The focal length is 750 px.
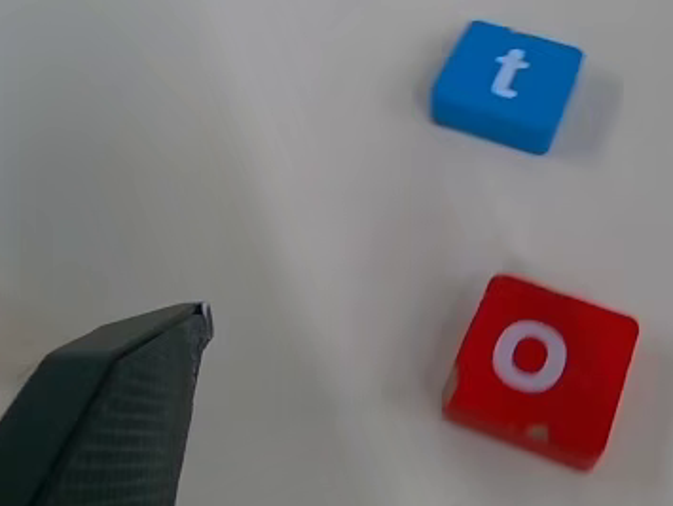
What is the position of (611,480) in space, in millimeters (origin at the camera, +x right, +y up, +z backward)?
(49, -41, -128)

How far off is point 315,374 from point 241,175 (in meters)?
0.058

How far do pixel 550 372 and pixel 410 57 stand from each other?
99 millimetres

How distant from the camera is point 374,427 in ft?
0.465

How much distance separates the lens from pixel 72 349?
8.2 cm

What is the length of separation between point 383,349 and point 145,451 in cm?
7.4

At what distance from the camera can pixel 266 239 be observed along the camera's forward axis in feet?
0.563

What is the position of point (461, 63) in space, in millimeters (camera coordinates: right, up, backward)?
(31, 46, -180)

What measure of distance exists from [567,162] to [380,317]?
5.9 centimetres

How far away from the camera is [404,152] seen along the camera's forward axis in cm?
17.9

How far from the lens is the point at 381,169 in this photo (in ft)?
0.583

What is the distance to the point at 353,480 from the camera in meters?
0.137

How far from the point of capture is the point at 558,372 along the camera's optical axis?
0.136m

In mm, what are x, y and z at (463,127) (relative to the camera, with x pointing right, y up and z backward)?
(31, 30, -178)

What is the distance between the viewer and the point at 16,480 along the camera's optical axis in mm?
64

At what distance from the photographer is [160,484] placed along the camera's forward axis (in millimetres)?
88

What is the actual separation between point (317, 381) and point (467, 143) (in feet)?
0.227

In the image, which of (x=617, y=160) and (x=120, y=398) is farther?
(x=617, y=160)

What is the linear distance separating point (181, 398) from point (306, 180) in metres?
0.091
